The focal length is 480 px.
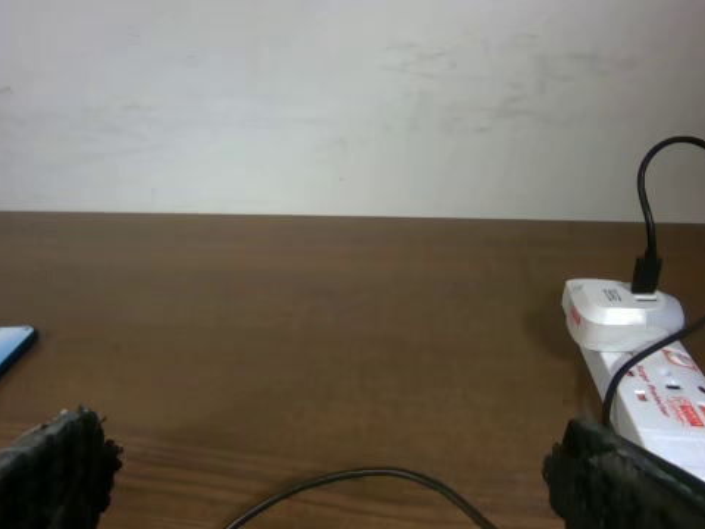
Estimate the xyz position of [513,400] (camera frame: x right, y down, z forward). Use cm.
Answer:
(11.4, 9.6, 34.1)

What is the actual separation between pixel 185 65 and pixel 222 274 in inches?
10.58

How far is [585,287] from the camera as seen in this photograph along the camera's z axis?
0.36 metres

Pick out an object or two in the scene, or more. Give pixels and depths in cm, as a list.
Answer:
- pale wall (312, 103): 57.8 cm

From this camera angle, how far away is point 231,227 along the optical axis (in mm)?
622

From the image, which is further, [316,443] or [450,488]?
[316,443]

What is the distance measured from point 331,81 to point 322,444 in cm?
42.0

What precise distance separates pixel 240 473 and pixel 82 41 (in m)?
0.56

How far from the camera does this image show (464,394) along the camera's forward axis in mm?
346

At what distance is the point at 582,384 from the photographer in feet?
1.16

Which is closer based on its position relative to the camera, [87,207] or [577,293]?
[577,293]

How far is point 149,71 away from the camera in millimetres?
580

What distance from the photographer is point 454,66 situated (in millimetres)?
541

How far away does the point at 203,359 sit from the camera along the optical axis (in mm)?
386

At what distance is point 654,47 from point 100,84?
0.65m

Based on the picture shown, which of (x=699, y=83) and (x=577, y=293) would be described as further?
(x=699, y=83)

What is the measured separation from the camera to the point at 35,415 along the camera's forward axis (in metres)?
0.34

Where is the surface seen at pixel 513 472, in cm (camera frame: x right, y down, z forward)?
(9.6, 12.5, 28.8)
